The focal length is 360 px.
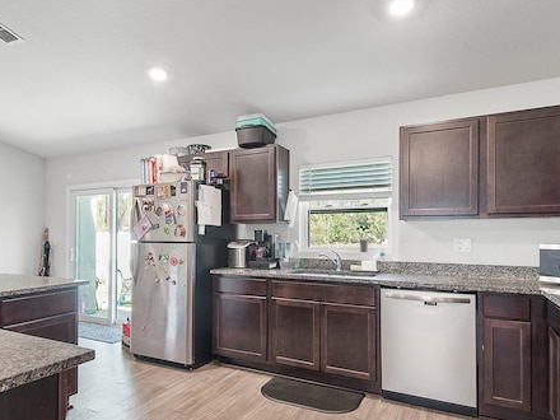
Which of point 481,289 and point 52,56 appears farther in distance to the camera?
point 52,56

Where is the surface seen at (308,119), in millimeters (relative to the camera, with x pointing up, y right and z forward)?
(926, 276, 3875)

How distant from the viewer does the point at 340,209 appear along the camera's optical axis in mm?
3725

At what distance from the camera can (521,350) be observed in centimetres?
242

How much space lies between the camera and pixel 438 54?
2.82 meters

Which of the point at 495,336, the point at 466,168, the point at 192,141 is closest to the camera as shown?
the point at 495,336

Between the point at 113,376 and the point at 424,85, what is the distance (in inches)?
144

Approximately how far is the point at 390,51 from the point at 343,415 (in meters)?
2.60

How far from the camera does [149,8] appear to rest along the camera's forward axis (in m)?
2.47

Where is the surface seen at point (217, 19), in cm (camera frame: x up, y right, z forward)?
(130, -44, 256)

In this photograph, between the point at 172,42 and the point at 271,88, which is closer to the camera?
the point at 172,42

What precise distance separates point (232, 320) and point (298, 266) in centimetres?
85

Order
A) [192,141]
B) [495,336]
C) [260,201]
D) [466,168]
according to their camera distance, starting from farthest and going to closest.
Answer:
[192,141]
[260,201]
[466,168]
[495,336]

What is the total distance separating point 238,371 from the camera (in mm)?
3276

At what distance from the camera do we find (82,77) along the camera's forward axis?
337 cm

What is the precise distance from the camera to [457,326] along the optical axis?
2.56 metres

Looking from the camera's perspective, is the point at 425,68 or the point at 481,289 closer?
the point at 481,289

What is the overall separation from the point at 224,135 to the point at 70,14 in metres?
1.96

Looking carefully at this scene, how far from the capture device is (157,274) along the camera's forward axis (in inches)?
135

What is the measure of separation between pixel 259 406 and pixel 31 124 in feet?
14.2

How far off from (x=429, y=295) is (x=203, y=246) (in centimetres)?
198

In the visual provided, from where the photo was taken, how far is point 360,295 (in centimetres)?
286

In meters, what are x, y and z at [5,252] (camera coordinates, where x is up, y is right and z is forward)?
(-0.63, -4.03, 4.96)
